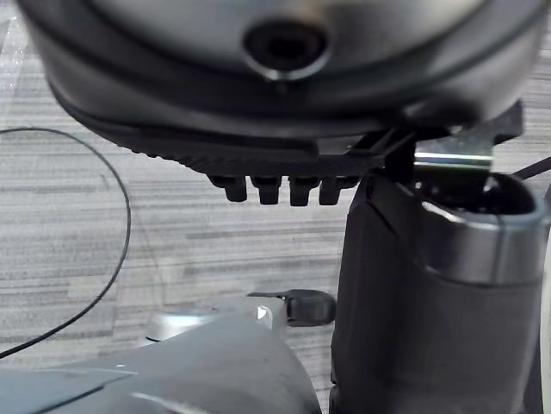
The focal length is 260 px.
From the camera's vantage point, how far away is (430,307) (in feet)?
0.138

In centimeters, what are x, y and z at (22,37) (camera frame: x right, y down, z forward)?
(-65.7, -46.0, 60.5)

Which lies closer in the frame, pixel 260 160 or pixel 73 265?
pixel 260 160

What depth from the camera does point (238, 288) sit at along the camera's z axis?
1.779 ft

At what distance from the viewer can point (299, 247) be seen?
22.46 inches

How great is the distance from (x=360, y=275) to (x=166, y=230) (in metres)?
0.565

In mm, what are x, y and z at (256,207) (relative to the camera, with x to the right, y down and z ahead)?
(-69, -33, 578)

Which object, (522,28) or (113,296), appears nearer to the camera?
(522,28)

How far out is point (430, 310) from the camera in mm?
42

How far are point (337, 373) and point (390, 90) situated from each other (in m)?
0.062

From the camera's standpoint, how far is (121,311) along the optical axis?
516 mm

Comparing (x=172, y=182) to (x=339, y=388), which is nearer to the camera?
(x=339, y=388)

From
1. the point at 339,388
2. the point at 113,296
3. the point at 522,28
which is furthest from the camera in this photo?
the point at 113,296

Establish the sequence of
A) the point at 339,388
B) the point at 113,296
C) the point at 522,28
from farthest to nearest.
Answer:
the point at 113,296 > the point at 339,388 > the point at 522,28

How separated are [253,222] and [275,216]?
0.171 ft

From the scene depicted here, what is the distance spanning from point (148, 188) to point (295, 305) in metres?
0.406

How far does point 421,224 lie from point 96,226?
2.141 ft

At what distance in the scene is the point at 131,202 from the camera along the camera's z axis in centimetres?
55.6

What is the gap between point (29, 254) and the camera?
0.519 meters

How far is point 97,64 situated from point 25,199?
723 millimetres

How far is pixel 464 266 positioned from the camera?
4.0 centimetres

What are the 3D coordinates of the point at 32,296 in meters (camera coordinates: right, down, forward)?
(-0.509, 0.148, 0.506)

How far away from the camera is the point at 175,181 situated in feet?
1.880
